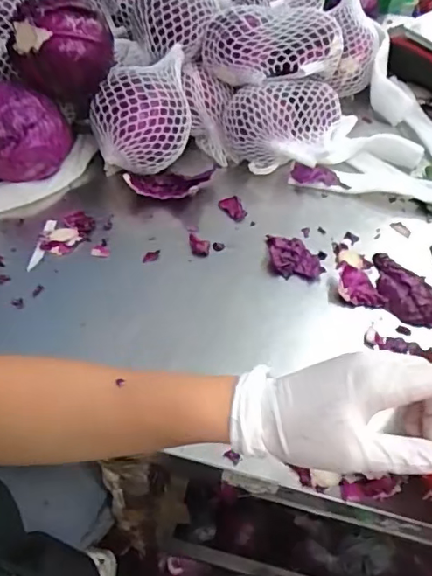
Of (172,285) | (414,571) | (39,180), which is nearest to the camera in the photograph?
(172,285)

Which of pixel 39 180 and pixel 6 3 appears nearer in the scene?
pixel 39 180

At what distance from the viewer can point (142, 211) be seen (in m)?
0.746

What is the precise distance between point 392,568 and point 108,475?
821mm

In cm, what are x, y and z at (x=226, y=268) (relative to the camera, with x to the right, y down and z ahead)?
(1.4, -2.5, 68.8)

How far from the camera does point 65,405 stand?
36.4 cm

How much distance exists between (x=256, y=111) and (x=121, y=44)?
10.34 inches

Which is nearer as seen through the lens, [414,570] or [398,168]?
[398,168]

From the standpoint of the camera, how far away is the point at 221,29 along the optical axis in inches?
31.27

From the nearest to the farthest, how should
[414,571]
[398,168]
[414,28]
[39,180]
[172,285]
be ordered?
[172,285] < [39,180] < [398,168] < [414,28] < [414,571]

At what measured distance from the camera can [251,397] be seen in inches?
12.81

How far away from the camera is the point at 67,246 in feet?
2.282

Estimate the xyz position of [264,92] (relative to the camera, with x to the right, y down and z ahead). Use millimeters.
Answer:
(73, -293, 781)

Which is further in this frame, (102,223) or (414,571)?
(414,571)

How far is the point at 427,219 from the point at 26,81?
23.26 inches

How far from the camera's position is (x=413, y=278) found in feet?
2.138

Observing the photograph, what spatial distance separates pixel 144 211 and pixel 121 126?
4.68 inches

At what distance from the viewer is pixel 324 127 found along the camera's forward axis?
82.2cm

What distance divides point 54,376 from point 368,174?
0.620 metres

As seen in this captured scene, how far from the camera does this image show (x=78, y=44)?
2.293 feet

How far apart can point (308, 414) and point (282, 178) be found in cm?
59.4

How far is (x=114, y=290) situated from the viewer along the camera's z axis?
668 mm

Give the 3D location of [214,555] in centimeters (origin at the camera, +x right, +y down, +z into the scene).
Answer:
(-0.1, 50.9, 102.6)
